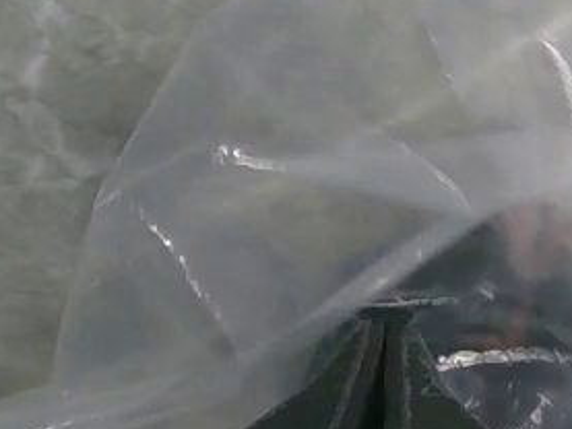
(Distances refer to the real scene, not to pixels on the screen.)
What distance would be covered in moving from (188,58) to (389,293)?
0.205 feet

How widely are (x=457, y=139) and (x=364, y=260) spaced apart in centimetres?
3.2

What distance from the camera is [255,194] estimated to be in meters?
0.16

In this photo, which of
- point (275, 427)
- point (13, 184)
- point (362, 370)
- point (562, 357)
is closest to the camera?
point (275, 427)

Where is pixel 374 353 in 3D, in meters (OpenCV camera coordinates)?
(0.014, 0.022, 0.124)

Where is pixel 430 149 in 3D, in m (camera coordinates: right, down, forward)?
(0.030, -0.014, 0.168)

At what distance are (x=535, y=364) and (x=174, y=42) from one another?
10.3cm

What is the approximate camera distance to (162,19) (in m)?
0.14

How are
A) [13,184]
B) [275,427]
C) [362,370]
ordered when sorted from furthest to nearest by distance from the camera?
[13,184] > [362,370] > [275,427]

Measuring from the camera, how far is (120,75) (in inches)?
5.79

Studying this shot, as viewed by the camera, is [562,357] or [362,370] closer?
[362,370]

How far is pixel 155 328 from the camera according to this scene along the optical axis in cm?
16.4

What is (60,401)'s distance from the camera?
0.17m

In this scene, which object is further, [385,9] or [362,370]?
[385,9]

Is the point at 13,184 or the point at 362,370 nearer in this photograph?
the point at 362,370

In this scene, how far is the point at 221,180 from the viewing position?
0.16 metres

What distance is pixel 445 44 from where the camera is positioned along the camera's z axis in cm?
16.2

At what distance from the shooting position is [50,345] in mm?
161

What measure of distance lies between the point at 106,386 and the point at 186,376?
0.02 meters

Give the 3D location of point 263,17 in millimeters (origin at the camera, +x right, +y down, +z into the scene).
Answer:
(-4, -36, 150)

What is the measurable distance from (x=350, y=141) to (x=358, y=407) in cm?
7.3

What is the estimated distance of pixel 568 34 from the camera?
170 millimetres

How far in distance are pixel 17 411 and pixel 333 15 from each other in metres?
0.10
